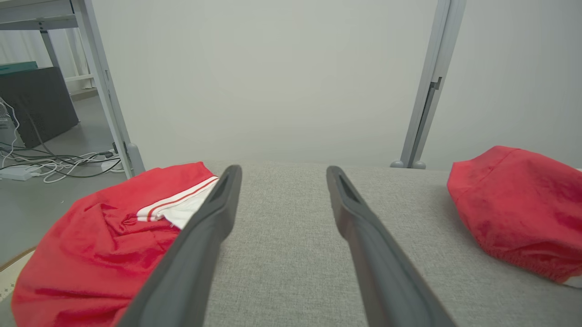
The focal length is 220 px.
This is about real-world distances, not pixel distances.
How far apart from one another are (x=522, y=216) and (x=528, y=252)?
33 millimetres

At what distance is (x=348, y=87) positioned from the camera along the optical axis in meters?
0.629

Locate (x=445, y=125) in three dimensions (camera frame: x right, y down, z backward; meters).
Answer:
(0.455, -0.093, -0.645)

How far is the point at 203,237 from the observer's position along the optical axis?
2.66 inches

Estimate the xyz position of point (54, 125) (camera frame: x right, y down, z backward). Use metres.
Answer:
(-1.545, -0.209, -1.399)

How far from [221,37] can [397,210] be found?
0.614 metres

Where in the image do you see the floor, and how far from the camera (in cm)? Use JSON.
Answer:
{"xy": [53, 197], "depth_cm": 89.9}

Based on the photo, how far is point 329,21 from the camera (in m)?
0.566

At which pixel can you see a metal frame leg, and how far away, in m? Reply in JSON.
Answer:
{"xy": [108, 100], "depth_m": 0.791}

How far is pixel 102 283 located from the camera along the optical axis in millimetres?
182

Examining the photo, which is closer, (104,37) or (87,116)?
(104,37)

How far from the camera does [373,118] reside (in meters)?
0.658

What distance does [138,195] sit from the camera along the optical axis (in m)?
0.301

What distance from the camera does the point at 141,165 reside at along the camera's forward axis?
857 millimetres

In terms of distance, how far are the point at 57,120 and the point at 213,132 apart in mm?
1464

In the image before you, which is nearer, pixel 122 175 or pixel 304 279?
pixel 304 279

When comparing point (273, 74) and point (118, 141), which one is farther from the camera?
point (118, 141)

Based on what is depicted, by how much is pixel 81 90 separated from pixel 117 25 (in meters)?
2.528

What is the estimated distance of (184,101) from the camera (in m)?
0.714
